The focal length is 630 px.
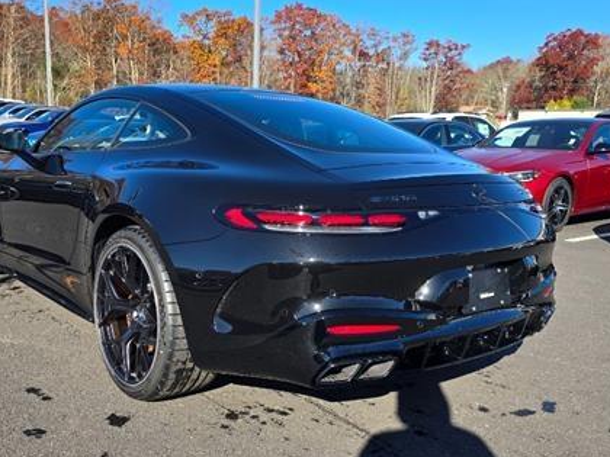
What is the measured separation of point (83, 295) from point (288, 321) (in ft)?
4.94

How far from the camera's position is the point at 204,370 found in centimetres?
272

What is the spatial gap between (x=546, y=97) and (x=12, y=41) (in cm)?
4675

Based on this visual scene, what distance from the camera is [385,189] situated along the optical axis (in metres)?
2.51

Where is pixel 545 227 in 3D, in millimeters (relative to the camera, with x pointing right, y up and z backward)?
(1122, 7, -3077)

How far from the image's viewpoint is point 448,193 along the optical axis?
8.73 feet

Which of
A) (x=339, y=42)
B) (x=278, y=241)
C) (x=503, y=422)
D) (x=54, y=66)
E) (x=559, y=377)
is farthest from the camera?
(x=54, y=66)

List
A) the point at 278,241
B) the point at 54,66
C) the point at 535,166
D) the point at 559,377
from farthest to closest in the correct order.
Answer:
1. the point at 54,66
2. the point at 535,166
3. the point at 559,377
4. the point at 278,241

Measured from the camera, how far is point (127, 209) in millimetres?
2888

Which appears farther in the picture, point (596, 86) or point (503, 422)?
point (596, 86)

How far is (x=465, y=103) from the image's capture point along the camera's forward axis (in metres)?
65.4

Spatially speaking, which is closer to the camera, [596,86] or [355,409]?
[355,409]

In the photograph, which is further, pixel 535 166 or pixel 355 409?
pixel 535 166

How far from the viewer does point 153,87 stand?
3496 mm

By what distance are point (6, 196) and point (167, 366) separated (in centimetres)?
215

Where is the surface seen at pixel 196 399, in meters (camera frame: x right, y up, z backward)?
(-0.52, -0.83, -3.03)

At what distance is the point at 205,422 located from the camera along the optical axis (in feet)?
9.21

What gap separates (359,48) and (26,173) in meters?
49.2

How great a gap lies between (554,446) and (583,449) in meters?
0.12

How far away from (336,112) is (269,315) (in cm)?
166

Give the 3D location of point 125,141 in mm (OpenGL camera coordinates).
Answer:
(-949, 461, -3290)

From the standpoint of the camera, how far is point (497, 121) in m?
39.7

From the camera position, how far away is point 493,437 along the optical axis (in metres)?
2.80
